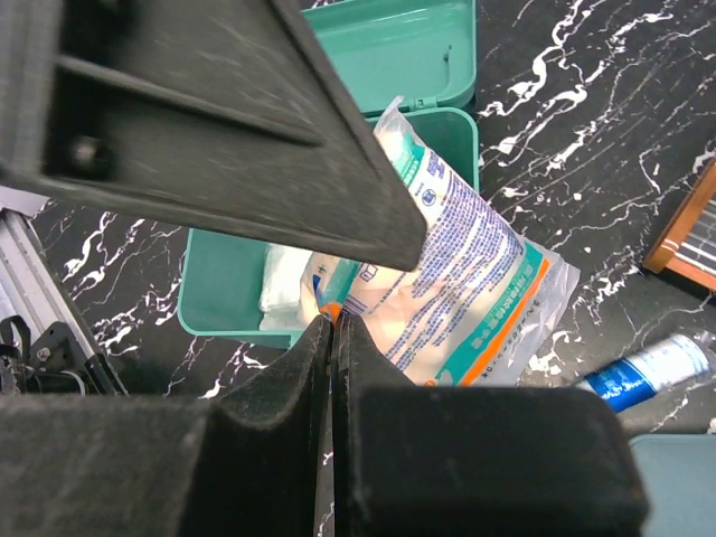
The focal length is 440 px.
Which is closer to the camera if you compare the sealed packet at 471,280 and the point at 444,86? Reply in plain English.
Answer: That's the sealed packet at 471,280.
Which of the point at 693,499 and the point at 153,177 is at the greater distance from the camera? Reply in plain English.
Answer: Probably the point at 693,499.
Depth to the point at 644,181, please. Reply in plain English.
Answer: Roughly 0.363 metres.
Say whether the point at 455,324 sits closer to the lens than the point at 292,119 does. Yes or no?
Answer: no
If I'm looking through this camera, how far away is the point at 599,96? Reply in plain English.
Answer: Its depth is about 0.395 metres.
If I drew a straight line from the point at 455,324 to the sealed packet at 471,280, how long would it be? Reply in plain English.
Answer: Straight line: 0.017 metres.
